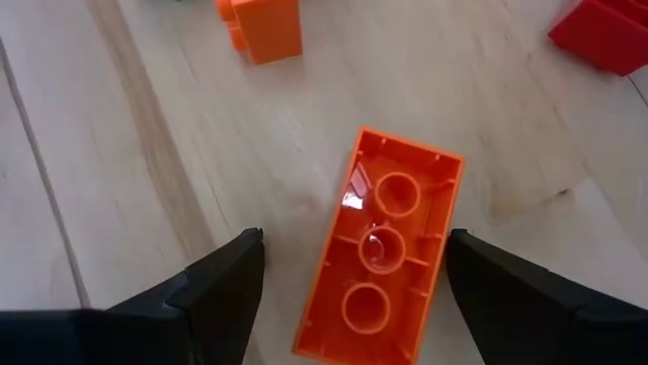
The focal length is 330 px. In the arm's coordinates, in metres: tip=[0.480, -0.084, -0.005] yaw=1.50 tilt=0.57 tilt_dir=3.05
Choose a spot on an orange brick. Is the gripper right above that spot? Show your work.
Orange brick: pixel (380, 248)
Spot straight below the gripper: (357, 243)
Gap right in the image ~ 0.004 m
Gap up in the image ~ -0.003 m
Image right, in the arm's axes = (cos(yaw), sin(yaw)) = (cos(1.50), sin(1.50)) = (0.071, 0.997)
Image up, in the arm's axes = (-sin(yaw), cos(yaw)) = (-0.997, 0.071)
Move = gap right * image right + gap up * image up = 0.004 * (0.071, 0.997) + (-0.003) * (-0.997, 0.071) = (0.003, 0.004) m
Goal = tip + move = (0.480, -0.084) + (0.003, 0.004) = (0.483, -0.080) m
Distance to move = sqrt(0.003**2 + 0.004**2) = 0.005 m
Lined up (within 0.02 m)? 0.005 < 0.02, so yes
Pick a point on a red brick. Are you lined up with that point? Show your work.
Red brick: pixel (604, 32)
Spot straight below the gripper: (357, 243)
Gap right in the image ~ 0.082 m
Gap up in the image ~ 0.068 m
Image right, in the arm's axes = (cos(yaw), sin(yaw)) = (cos(1.50), sin(1.50)) = (0.071, 0.997)
Image up, in the arm's axes = (-sin(yaw), cos(yaw)) = (-0.997, 0.071)
Move = gap right * image right + gap up * image up = 0.082 * (0.071, 0.997) + 0.068 * (-0.997, 0.071) = (-0.062, 0.087) m
Goal = tip + move = (0.480, -0.084) + (-0.062, 0.087) = (0.418, 0.003) m
Distance to move = sqrt((-0.062)**2 + 0.087**2) = 0.107 m
Lined up (within 0.02 m)? 0.107 >= 0.02, so no
